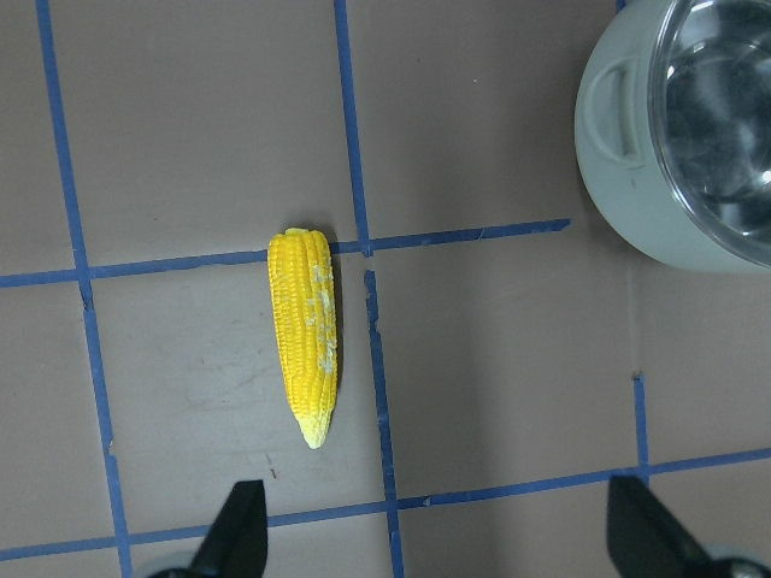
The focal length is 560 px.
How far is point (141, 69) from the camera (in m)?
0.465
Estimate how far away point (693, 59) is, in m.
0.457
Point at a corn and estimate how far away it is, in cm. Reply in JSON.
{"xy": [298, 253], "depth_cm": 44.7}
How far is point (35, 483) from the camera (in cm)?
49.0
